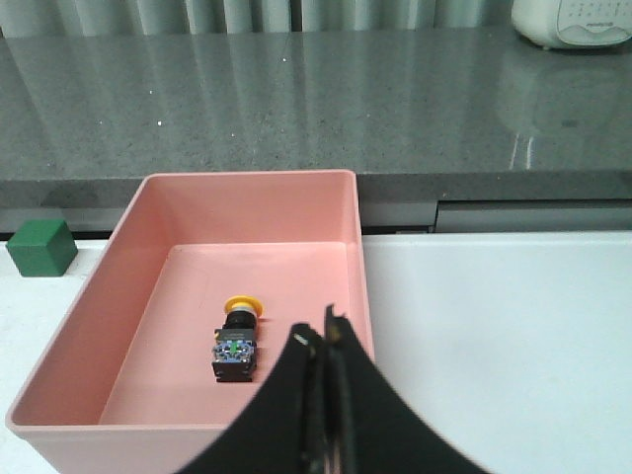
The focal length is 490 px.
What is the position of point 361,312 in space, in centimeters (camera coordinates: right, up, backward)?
(4.0, -7.0, -39.4)

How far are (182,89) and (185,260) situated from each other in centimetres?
35.3

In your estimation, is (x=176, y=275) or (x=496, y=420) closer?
(x=496, y=420)

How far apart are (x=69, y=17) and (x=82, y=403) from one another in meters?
1.02

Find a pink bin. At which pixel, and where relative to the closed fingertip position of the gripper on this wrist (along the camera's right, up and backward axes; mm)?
[129, 217], offset (-190, 40, -382)

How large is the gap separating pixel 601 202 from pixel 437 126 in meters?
0.22

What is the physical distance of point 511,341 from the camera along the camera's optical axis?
0.48m

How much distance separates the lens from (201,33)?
1102 millimetres

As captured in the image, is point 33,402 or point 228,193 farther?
point 228,193

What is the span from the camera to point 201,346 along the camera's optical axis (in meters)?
0.48

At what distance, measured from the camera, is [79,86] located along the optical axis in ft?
2.73

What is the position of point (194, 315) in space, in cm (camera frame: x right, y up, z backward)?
(-12.5, -9.5, -51.4)

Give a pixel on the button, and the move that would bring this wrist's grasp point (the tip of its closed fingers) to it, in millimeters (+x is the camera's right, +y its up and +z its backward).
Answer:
(238, 339), offset (-71, -72, -331)

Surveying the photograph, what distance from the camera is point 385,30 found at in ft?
3.52

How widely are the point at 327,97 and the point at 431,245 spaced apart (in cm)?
30.4

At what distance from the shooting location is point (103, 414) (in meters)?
0.42

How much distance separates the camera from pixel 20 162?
613 mm

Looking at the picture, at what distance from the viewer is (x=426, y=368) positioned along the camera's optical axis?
456 millimetres

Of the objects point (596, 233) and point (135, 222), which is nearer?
point (135, 222)
